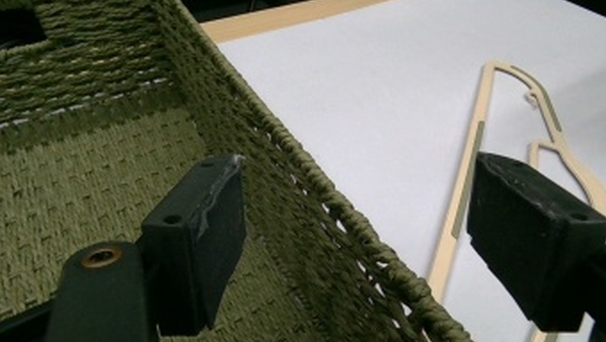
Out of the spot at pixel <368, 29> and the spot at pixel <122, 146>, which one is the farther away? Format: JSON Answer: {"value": "spot at pixel <368, 29>"}
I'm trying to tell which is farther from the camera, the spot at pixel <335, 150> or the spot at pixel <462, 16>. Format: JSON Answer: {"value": "spot at pixel <462, 16>"}
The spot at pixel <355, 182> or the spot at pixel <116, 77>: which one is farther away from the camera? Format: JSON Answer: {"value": "spot at pixel <116, 77>"}
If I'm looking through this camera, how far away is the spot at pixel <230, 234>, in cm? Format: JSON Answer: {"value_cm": 9.5}
